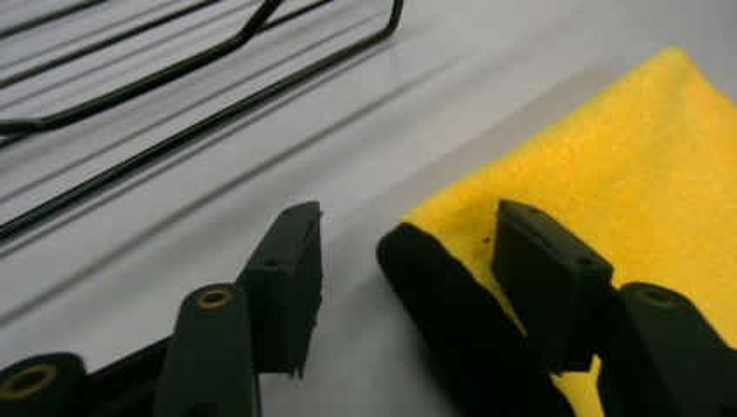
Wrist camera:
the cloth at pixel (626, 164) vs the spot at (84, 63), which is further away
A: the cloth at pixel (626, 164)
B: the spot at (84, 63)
B
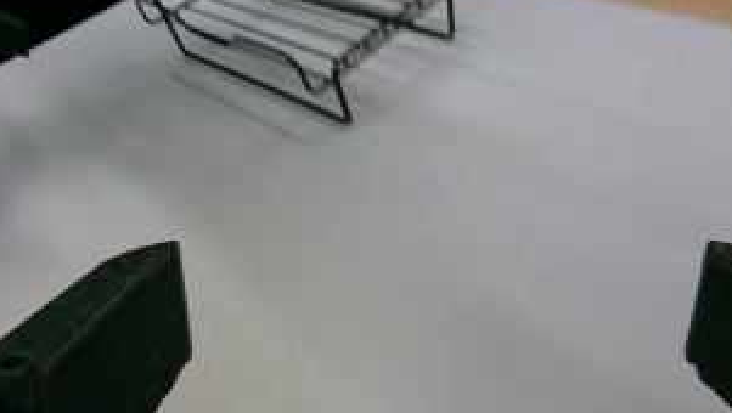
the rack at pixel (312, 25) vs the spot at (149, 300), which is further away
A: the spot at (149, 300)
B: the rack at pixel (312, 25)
B
